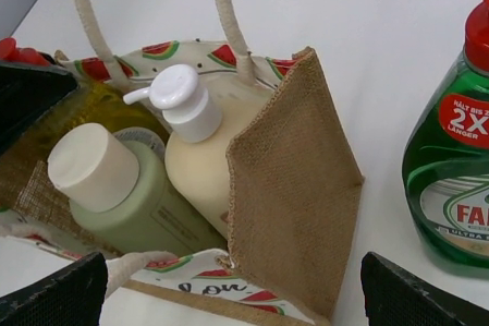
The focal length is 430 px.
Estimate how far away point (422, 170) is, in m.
0.215
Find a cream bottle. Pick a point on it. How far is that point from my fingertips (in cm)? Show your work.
Where the fingertips would meet: pixel (232, 258), depth ≈ 14.9 cm
Cream bottle: pixel (123, 197), depth ≈ 26.7 cm
Forward = object depth − fingertip depth = 26.7 − 14.9 = 11.8 cm
Right of the fingertips ≈ -7.1 cm
Down from the fingertips ≈ -2.2 cm
Straight-line distance = √(forward² + right² + down²) = √(11.8² + (-7.1)² + (-2.2)²) = 13.9 cm
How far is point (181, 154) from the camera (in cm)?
26.6
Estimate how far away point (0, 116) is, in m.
0.246
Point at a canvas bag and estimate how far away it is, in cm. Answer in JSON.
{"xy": [297, 180], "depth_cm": 27.5}
